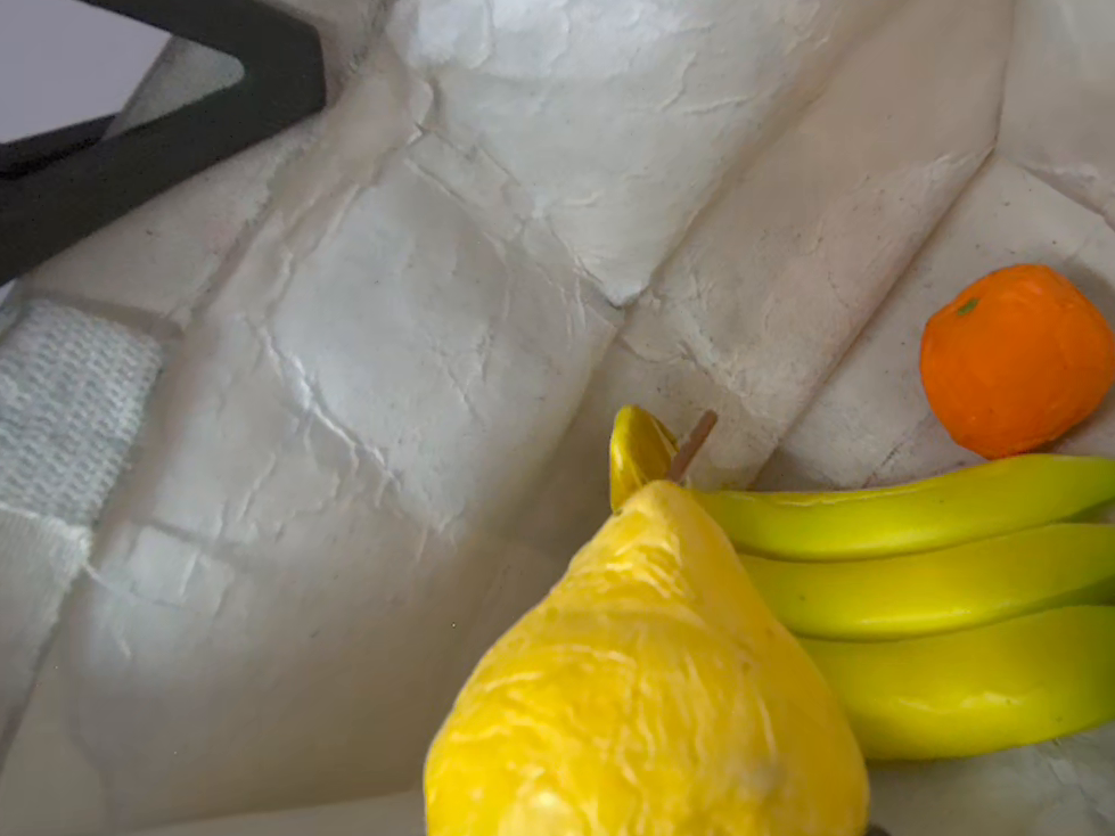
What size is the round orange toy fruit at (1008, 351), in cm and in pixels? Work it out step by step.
Physical size ≈ 6.1 cm
Edges: (963, 291), (1067, 430)
Size in the image = √((1067 − 963)² + (430 − 291)²) = 174 px
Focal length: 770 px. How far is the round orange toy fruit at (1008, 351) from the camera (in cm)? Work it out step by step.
Distance from the camera = focal length × physical size / size in the image = 770 × 6.1 / 174 = 27.0 cm
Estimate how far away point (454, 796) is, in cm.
8.2
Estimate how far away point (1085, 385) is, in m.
0.277
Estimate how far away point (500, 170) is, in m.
0.202
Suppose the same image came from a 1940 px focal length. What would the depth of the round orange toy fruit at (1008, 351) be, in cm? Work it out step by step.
Distance from the camera = focal length × physical size / size in the image = 1940 × 6.1 / 174 = 68.0 cm
